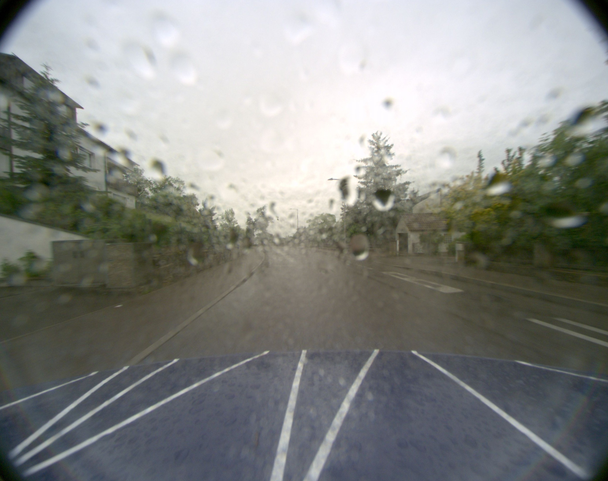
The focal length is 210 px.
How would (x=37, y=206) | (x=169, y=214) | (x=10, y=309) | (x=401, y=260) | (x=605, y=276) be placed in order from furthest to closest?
(x=169, y=214), (x=401, y=260), (x=37, y=206), (x=605, y=276), (x=10, y=309)

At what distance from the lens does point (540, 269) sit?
7430 mm

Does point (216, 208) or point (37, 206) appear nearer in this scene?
point (37, 206)

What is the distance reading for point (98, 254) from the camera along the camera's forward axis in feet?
19.2

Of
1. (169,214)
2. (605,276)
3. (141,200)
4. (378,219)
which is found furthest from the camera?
(141,200)

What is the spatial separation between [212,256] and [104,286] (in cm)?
726

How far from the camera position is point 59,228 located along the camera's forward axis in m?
6.87

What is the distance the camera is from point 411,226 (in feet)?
69.1

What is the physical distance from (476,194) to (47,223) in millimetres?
15588

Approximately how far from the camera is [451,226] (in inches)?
386

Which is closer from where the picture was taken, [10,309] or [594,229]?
[10,309]

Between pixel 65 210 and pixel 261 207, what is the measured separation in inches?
2490

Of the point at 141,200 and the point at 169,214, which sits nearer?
the point at 169,214

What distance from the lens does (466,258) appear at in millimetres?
10469

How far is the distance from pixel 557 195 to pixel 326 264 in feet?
35.7

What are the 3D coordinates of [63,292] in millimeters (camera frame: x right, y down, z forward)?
(-6596, 1359, 5839)

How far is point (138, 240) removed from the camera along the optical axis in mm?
7546

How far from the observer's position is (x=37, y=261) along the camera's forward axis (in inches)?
250

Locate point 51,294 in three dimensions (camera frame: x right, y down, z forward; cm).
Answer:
(-677, 137, 571)

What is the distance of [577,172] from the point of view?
638 centimetres

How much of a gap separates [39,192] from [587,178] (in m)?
19.0

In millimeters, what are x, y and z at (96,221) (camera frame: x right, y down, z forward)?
(-7372, -756, 7532)

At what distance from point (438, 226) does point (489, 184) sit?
11740mm
